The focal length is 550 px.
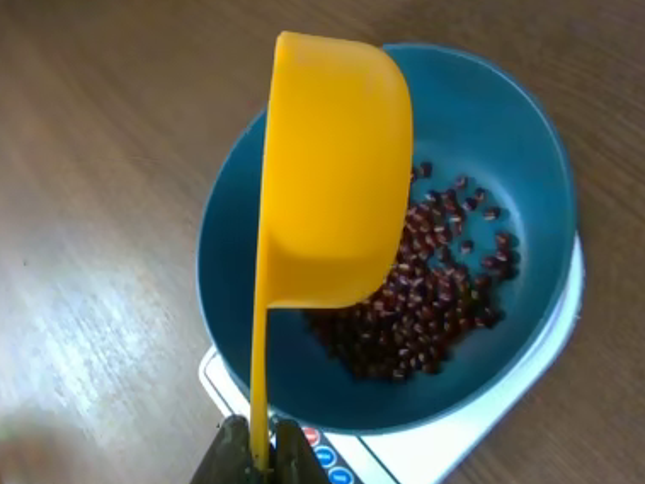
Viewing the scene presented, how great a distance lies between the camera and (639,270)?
0.278m

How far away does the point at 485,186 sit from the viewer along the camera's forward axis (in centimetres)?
27.7

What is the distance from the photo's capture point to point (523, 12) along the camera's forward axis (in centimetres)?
34.3

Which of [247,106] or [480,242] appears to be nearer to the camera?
[480,242]

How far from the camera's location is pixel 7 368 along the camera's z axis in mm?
481

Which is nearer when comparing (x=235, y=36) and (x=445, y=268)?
(x=445, y=268)

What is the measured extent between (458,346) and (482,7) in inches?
8.62

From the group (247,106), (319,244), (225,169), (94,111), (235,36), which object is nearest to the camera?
(319,244)

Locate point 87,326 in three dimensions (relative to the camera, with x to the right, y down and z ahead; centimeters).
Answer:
(-19.7, 7.1, 44.5)

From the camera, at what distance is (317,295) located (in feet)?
0.381

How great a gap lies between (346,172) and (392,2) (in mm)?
321

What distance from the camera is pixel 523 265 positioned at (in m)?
0.262

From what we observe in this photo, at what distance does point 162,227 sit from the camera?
1.428 ft

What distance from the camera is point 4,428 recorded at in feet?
1.513

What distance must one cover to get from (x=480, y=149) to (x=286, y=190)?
18.6 centimetres

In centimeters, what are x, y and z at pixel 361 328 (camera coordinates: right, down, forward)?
(1.9, 4.3, 28.3)

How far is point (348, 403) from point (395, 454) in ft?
0.164

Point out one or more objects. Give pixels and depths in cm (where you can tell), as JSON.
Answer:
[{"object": "yellow scoop", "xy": [336, 176], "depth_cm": 11.1}, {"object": "teal-blue bowl", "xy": [400, 244]}]
